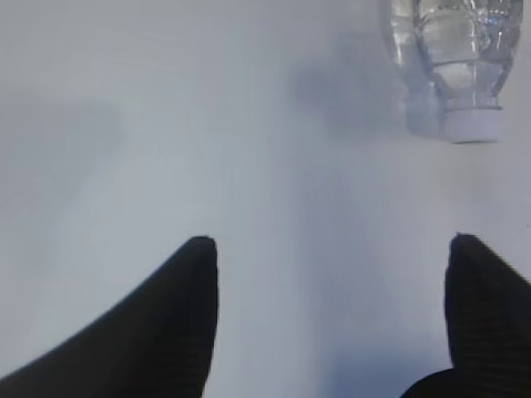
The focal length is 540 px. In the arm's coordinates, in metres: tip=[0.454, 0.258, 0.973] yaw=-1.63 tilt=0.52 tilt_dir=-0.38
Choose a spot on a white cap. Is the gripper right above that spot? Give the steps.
White cap: pixel (467, 126)
Where the gripper would land: (266, 226)
Offset right in the picture ≈ 0.108 m
Offset up in the picture ≈ 0.057 m
Picture right, in the arm's axes = (cos(yaw), sin(yaw)) = (cos(-1.63), sin(-1.63)) = (-0.059, -0.998)
Picture up, in the arm's axes = (-sin(yaw), cos(yaw)) = (0.998, -0.059)
Move = offset right * picture right + offset up * picture up = 0.108 * (-0.059, -0.998) + 0.057 * (0.998, -0.059) = (0.051, -0.111) m
Target = tip + move = (0.454, 0.258) + (0.051, -0.111) = (0.505, 0.147) m
Distance to move = sqrt(0.051^2 + (-0.111)^2) = 0.122 m
Lined up (within 0.02 m)? 0.122 >= 0.02, so no
